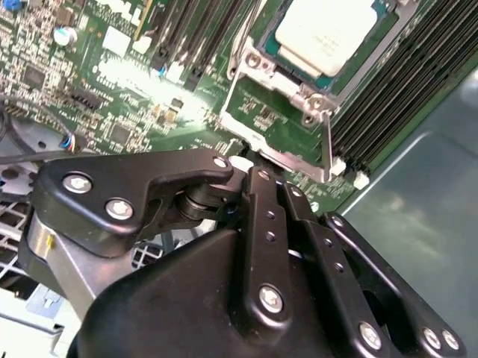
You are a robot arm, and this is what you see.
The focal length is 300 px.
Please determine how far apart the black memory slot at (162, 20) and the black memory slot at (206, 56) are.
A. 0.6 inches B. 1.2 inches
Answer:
B.
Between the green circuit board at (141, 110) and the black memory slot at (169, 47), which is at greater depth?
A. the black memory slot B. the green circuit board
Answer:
B.
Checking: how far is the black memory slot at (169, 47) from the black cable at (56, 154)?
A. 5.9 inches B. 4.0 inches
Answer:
B.
